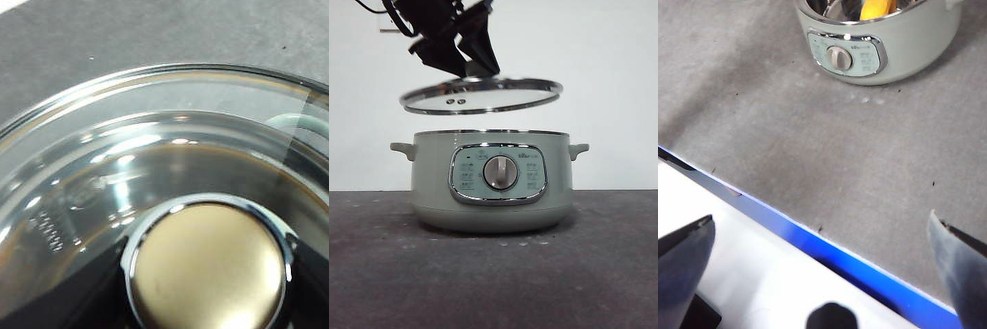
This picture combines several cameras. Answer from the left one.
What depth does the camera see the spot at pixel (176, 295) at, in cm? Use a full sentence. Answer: The spot at pixel (176, 295) has a depth from the camera of 10 cm.
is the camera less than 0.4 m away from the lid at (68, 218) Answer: yes
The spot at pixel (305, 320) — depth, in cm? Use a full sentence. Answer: The camera sees the spot at pixel (305, 320) at a depth of 10 cm.
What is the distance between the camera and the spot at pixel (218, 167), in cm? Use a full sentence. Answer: Looking through the camera, the spot at pixel (218, 167) is about 19 cm away.
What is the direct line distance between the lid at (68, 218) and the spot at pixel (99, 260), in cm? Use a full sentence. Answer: Measured in 3D, the distance from the lid at (68, 218) to the spot at pixel (99, 260) is 8 cm.
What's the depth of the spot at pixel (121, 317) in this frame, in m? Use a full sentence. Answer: Relative to the camera, the spot at pixel (121, 317) sits at a depth of 0.11 m.
